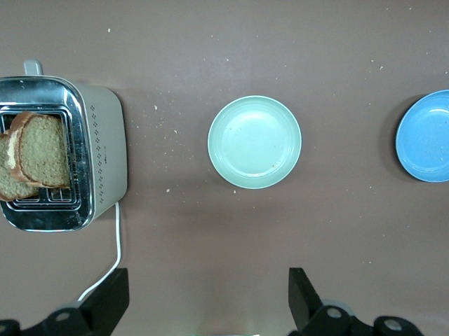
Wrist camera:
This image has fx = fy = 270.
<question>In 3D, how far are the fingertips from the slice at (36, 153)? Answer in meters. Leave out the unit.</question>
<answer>0.353</answer>
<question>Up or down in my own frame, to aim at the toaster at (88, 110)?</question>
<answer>up</answer>
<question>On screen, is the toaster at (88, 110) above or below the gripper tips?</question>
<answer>above</answer>
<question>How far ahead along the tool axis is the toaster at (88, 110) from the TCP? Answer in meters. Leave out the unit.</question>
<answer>0.272</answer>
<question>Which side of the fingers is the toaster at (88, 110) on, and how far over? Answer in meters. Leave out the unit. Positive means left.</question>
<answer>+0.208</answer>
